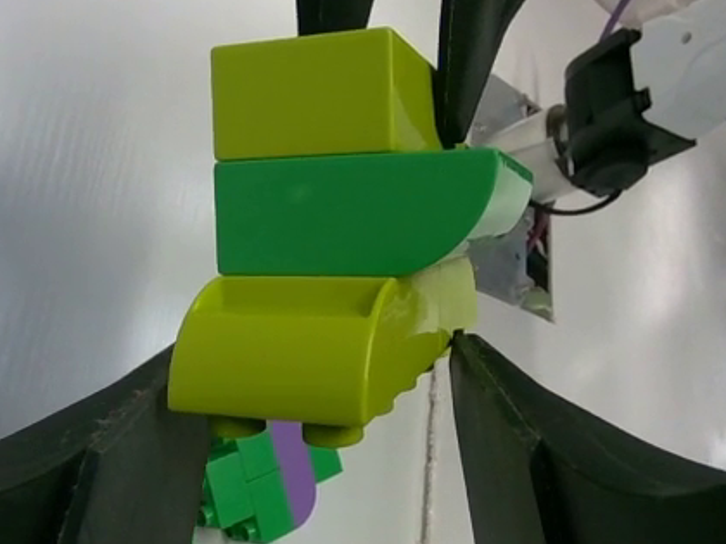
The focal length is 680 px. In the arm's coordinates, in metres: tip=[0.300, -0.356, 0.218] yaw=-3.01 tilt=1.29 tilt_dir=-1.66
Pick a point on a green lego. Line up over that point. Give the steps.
Green lego: pixel (388, 213)
Where the gripper would land: (331, 348)
Error right in the picture ≈ -0.021 m, after correcting for the viewing angle (in raw pixels, the point is right of the landing spot)
Error up in the picture ≈ 0.010 m
Picture right, in the arm's axes = (cos(yaw), sin(yaw)) = (cos(-3.01), sin(-3.01)) = (-0.991, -0.131)
Picture up, in the arm's axes = (-sin(yaw), cos(yaw)) = (0.131, -0.991)
Move = error right * picture right + error up * picture up = -0.021 * (-0.991, -0.131) + 0.010 * (0.131, -0.991) = (0.022, -0.007) m
Goal = tip + move = (0.300, -0.356) + (0.022, -0.007) = (0.322, -0.363) m
Distance to move = sqrt(0.022^2 + (-0.007)^2) = 0.023 m
Lined up to begin with (within 0.02 m)? 0.023 >= 0.02, so no
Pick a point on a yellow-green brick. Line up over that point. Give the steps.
Yellow-green brick: pixel (343, 92)
Where the gripper would land: (331, 348)
Error right in the picture ≈ -0.031 m
Error up in the picture ≈ 0.027 m
Picture right, in the arm's axes = (cos(yaw), sin(yaw)) = (cos(-3.01), sin(-3.01)) = (-0.991, -0.131)
Picture up, in the arm's axes = (-sin(yaw), cos(yaw)) = (0.131, -0.991)
Move = error right * picture right + error up * picture up = -0.031 * (-0.991, -0.131) + 0.027 * (0.131, -0.991) = (0.034, -0.023) m
Goal = tip + move = (0.300, -0.356) + (0.034, -0.023) = (0.334, -0.379) m
Distance to move = sqrt(0.034^2 + (-0.023)^2) = 0.041 m
Lined up to begin with (within 0.02 m)? 0.041 >= 0.02, so no
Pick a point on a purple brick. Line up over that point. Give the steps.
Purple brick: pixel (292, 455)
Where the gripper would land: (331, 348)
Error right in the picture ≈ 0.104 m, after correcting for the viewing angle (in raw pixels, the point is left of the landing spot)
Error up in the picture ≈ -0.008 m
Picture right, in the arm's axes = (cos(yaw), sin(yaw)) = (cos(-3.01), sin(-3.01)) = (-0.991, -0.131)
Picture up, in the arm's axes = (-sin(yaw), cos(yaw)) = (0.131, -0.991)
Move = error right * picture right + error up * picture up = 0.104 * (-0.991, -0.131) + (-0.008) * (0.131, -0.991) = (-0.104, -0.006) m
Goal = tip + move = (0.300, -0.356) + (-0.104, -0.006) = (0.196, -0.362) m
Distance to move = sqrt((-0.104)^2 + (-0.006)^2) = 0.104 m
Lined up to begin with (within 0.02 m)? 0.104 >= 0.02, so no
